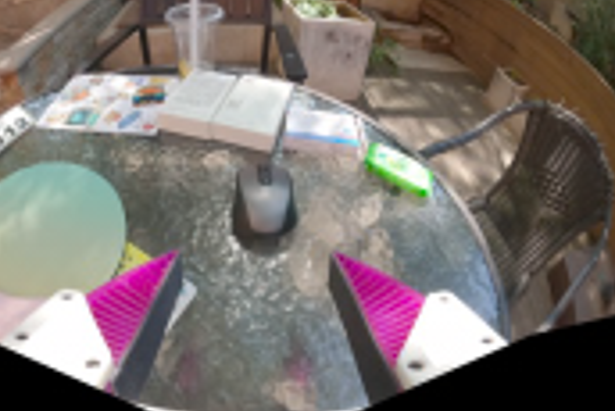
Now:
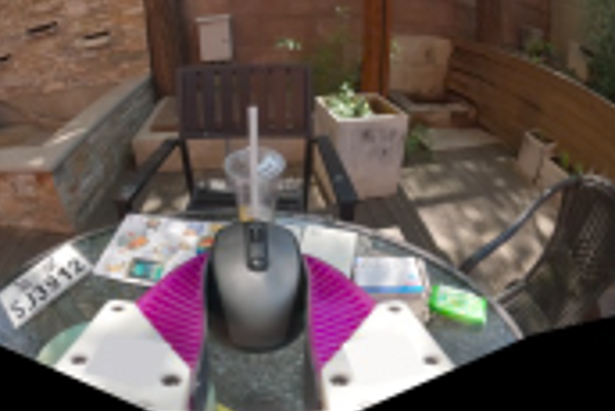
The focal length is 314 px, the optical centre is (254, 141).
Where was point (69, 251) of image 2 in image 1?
[17, 112]
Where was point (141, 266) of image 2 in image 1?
[79, 114]
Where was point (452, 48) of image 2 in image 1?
out of view
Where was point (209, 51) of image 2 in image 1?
out of view
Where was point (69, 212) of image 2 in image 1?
hidden
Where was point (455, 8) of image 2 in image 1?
out of view
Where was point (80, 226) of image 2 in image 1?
hidden
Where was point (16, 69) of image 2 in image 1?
out of view
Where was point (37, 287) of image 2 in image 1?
out of view
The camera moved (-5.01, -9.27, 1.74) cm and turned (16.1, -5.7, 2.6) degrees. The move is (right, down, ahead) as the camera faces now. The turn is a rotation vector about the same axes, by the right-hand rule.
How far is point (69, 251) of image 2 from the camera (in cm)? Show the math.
In image 1: (17, 112)
Lens distortion: too large to triangulate
Estimated depth ≈ 42.8 cm
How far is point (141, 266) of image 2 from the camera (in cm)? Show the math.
In image 1: (79, 114)
Lens distortion: too large to triangulate
Estimated depth ≈ 41.6 cm
